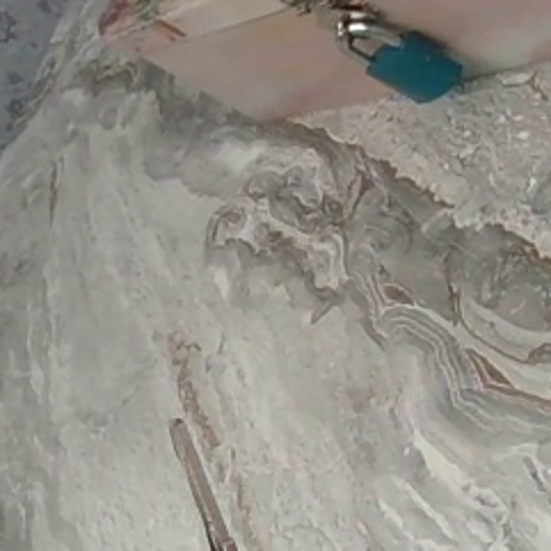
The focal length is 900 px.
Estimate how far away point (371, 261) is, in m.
0.335
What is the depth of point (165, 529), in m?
0.378
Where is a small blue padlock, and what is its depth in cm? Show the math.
Position in the image: (405, 60)
Edge pixels: (337, 22), (453, 88)
Span in the image = √((453 - 337)² + (88 - 22)²) = 133 px
True span ≈ 4.7 cm
Distance = focal length × true span / span in the image = 900 × 4.7 / 133 = 31.8 cm
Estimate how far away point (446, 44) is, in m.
0.301
